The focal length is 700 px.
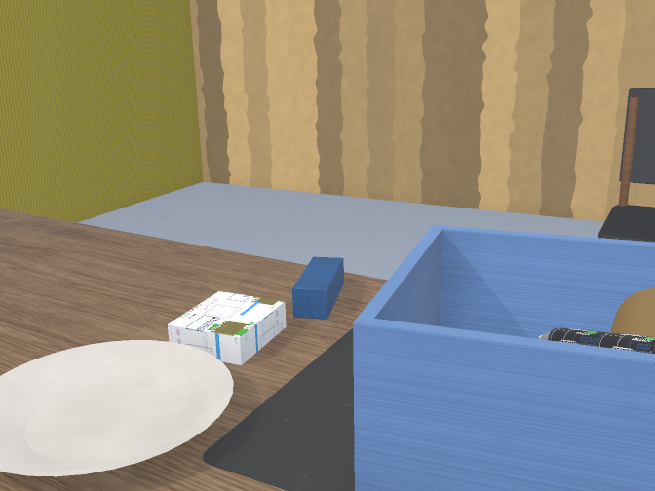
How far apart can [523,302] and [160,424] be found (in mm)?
285

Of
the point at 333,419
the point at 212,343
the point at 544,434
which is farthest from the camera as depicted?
the point at 212,343

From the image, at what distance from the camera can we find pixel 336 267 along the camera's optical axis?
73.5 cm

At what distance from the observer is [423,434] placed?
0.382 metres

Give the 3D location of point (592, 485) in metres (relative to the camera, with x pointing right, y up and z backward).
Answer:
(0.134, -0.121, -0.356)

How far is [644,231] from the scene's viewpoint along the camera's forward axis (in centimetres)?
209.4

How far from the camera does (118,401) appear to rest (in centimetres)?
53.2

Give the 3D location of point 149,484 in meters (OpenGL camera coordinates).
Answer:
(-0.112, -0.150, -0.441)

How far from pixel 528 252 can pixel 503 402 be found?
192 mm

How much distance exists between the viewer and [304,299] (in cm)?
68.1

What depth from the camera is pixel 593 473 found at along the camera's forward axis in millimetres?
354

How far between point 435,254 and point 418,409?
17.2 cm

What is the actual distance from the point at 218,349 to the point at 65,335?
6.53 inches

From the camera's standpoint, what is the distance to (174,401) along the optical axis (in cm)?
53.0

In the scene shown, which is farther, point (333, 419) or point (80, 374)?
point (80, 374)

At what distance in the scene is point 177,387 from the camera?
0.546 meters

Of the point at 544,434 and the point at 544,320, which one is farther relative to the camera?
the point at 544,320

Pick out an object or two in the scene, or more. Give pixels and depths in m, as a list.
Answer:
- box (230, 325): 0.605 m
- block (318, 287): 0.679 m
- plate (94, 408): 0.523 m
